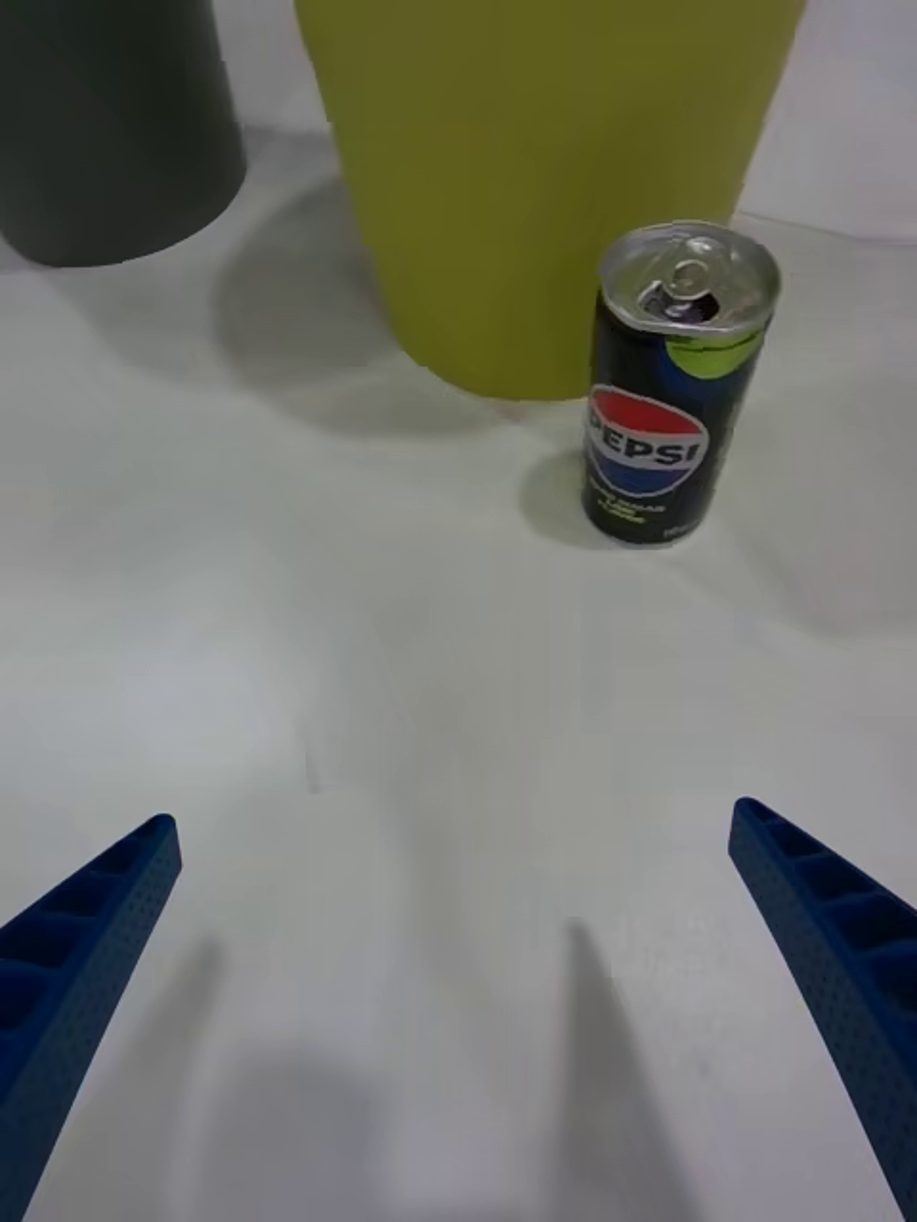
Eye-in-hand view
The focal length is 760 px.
10 centimeters: is the black can located at <669, 388> wider than that?

Nope

Tell me the actual length of the black can located at <669, 388>.

11.1 centimeters

Find the distance between the gray bin located at <104, 125> and the camera.

36.2 centimeters

Between the black can located at <669, 388> and the green bin located at <537, 170>, how far is it?

8.8 centimeters

